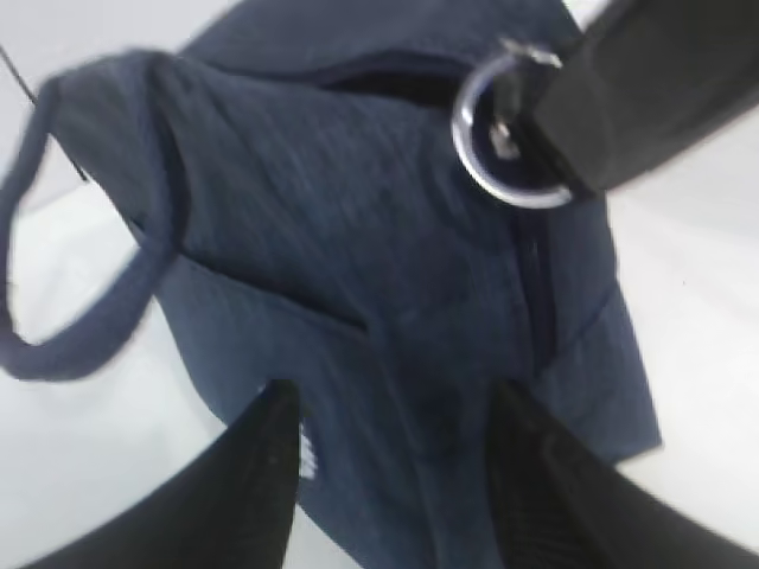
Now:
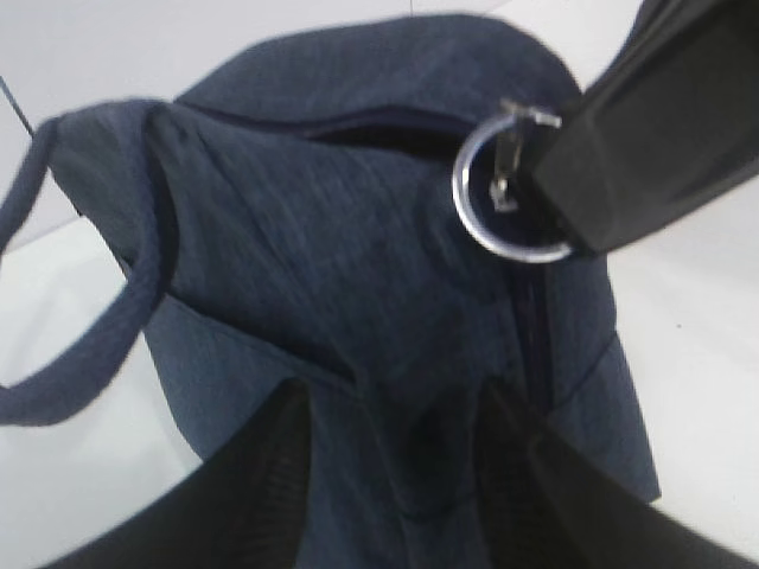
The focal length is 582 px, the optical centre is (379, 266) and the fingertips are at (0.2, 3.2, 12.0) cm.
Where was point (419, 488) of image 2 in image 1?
[431, 433]
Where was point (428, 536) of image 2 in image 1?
[441, 477]
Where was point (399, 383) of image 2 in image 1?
[410, 329]
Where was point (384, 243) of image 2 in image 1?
[390, 192]
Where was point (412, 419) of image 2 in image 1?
[427, 371]
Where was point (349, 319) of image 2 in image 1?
[359, 268]
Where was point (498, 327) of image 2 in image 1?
[503, 279]
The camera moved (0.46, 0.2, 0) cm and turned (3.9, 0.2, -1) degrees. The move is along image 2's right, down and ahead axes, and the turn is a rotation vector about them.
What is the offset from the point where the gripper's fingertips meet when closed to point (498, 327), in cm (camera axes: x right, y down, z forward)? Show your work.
Match in image 1: (503, 279)
Lens distortion: small
Without the rotation = (503, 279) rotated by (-3.9, -0.2, 1) degrees = (501, 321)
Shift in y = 321 - 327 = -6 px, too small to triangulate
Depth by eye ≈ 13.0 cm
Right of the camera = (x - centre x) × depth / focal length = (498 - 379) × 13.0 / 582 = 2.7 cm
Down from the camera = (y - centre y) × depth / focal length = (327 - 266) × 13.0 / 582 = 1.4 cm
From the fingertips = (right, down, depth) - fingertips = (2.7, 1.4, 13.0) - (0.2, 3.2, 12.0) = (2.5, -1.8, 1.0) cm
Between the fingers? no
